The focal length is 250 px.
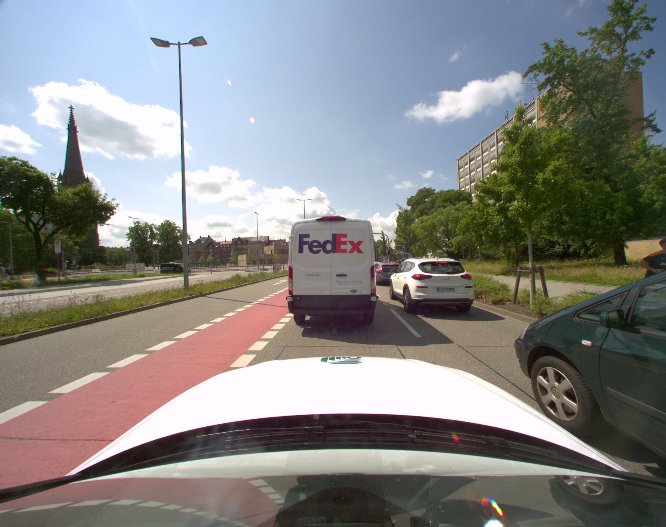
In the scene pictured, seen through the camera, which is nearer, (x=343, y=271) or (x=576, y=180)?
(x=343, y=271)

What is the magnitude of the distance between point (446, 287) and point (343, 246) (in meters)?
3.34

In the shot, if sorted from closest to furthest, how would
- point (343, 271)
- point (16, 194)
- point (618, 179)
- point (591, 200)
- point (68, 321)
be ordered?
1. point (343, 271)
2. point (68, 321)
3. point (618, 179)
4. point (591, 200)
5. point (16, 194)

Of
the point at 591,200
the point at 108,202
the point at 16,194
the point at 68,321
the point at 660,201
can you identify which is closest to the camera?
the point at 68,321

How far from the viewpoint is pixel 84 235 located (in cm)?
2516

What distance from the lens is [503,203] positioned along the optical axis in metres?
7.55

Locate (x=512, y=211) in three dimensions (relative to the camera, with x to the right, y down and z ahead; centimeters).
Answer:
(465, -132, 661)

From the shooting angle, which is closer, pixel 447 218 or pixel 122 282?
pixel 122 282

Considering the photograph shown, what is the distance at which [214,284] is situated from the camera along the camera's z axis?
13.9 metres

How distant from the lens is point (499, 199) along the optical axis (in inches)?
291

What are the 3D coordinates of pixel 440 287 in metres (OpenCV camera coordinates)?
(2.84, 0.68, 6.89)

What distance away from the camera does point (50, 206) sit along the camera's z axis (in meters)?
22.5

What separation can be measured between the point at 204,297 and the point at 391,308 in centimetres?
827

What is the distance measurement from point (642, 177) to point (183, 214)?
23154 mm

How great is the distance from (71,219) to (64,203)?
1468 millimetres

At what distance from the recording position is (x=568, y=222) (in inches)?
594

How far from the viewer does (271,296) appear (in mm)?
11452

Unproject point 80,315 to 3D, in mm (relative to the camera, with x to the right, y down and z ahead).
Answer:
(-6735, 1388, 6535)

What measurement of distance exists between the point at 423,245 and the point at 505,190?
2549cm

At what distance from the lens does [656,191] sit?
39.2 ft

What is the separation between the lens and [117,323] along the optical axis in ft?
21.2

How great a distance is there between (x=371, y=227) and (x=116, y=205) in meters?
32.6

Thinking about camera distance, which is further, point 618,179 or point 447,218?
point 447,218
